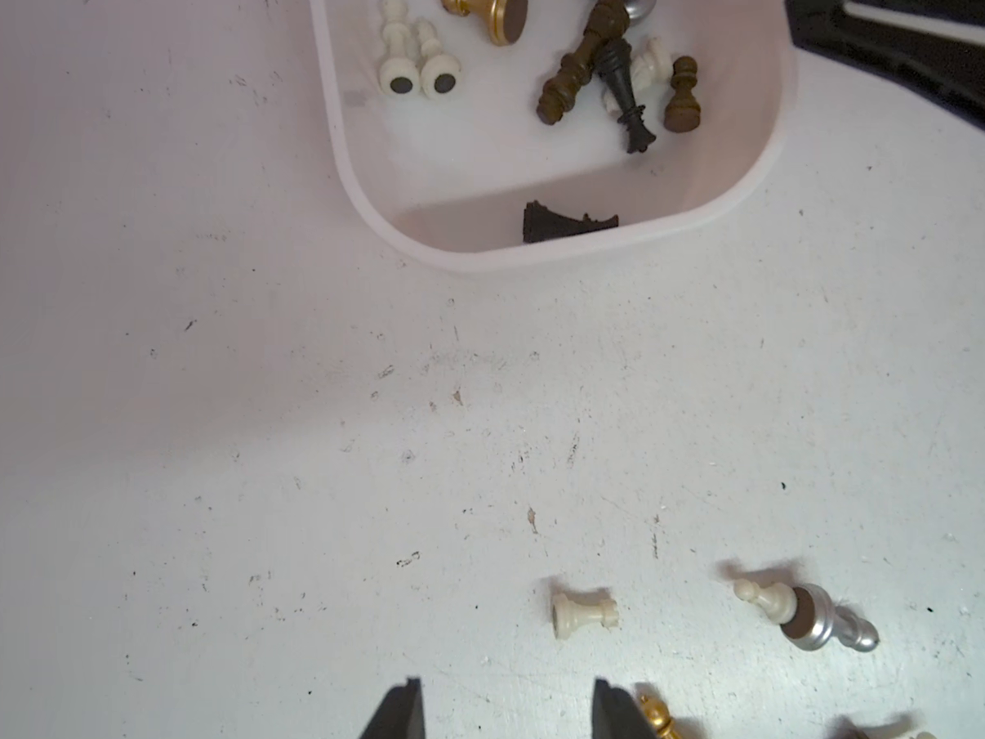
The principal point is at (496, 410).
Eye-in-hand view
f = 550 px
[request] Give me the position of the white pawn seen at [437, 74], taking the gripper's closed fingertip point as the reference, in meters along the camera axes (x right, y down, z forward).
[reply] (-0.030, -0.194, 0.158)
